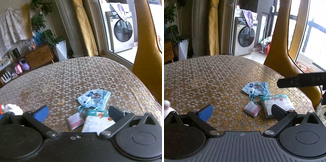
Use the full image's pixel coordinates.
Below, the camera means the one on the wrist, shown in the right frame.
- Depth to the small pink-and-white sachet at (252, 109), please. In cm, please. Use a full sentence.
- The camera sees the small pink-and-white sachet at (252, 109) at a depth of 29.1 centimetres.
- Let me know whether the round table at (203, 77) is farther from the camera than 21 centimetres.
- yes
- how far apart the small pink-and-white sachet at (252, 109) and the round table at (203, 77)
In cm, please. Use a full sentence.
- The round table at (203, 77) lies at a distance from the small pink-and-white sachet at (252, 109) of about 26.7 centimetres.
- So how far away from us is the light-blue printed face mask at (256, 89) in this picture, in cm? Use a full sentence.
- The light-blue printed face mask at (256, 89) has a depth from the camera of 37.9 centimetres.
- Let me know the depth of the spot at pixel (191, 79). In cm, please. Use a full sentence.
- The spot at pixel (191, 79) lies at roughly 38.1 centimetres from the camera.
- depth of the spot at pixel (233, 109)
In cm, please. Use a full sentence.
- From the viewpoint of this photo, the spot at pixel (233, 109) is 29.3 centimetres away.
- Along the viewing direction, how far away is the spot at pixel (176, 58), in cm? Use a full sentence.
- The camera's distance to the spot at pixel (176, 58) comes out to 134.9 centimetres.
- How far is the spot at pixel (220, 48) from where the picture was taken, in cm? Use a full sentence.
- Seen from the camera, the spot at pixel (220, 48) lies at a depth of 154.6 centimetres.
